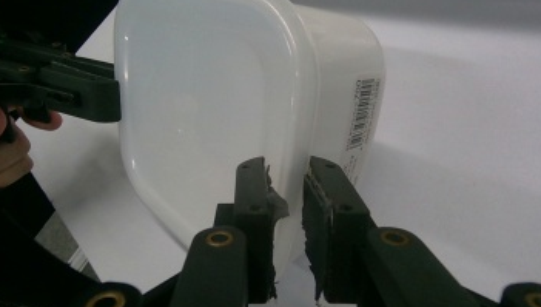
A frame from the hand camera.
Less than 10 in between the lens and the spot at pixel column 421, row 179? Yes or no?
Yes.
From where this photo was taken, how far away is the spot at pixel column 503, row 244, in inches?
5.6 in.
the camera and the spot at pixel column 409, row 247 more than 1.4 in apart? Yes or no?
Yes.
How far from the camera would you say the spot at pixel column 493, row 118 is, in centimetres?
16.7 cm.
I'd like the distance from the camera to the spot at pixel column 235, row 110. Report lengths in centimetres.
12.0 cm.
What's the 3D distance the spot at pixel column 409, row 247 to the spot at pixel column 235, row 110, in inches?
2.9 in.
